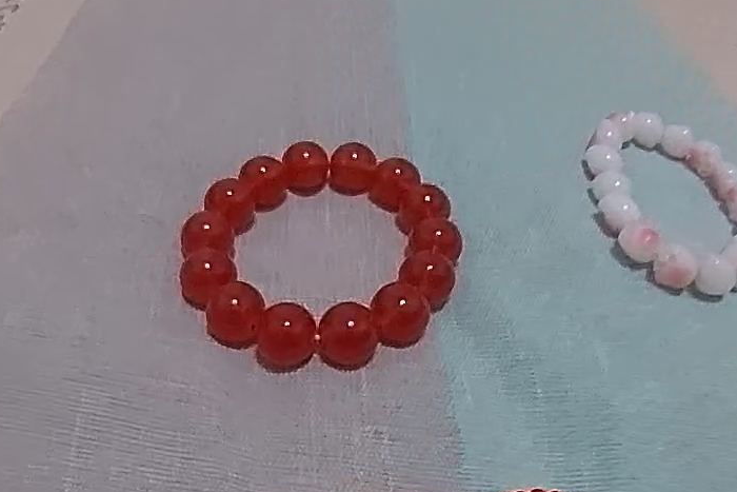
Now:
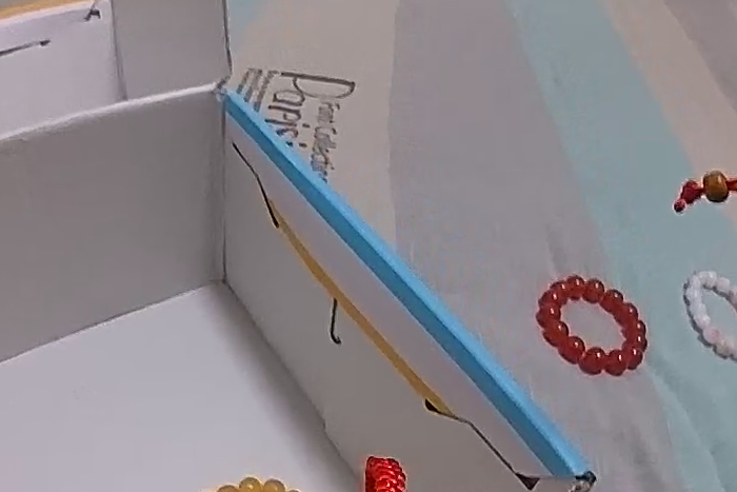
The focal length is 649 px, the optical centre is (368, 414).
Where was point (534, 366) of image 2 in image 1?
[130, 367]
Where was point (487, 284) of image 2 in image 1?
[109, 195]
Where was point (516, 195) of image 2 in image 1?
[261, 31]
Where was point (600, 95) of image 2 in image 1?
out of view
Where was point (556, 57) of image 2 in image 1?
out of view
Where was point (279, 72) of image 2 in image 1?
out of view
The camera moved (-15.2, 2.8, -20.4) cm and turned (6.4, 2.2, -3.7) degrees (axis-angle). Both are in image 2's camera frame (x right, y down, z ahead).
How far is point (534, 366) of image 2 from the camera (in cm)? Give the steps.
Match in image 1: (130, 367)
Lens distortion: too large to triangulate
Depth by eye ≈ 34.7 cm
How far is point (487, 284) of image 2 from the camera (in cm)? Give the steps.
Match in image 1: (109, 195)
Lens distortion: too large to triangulate
Depth by eye ≈ 38.1 cm
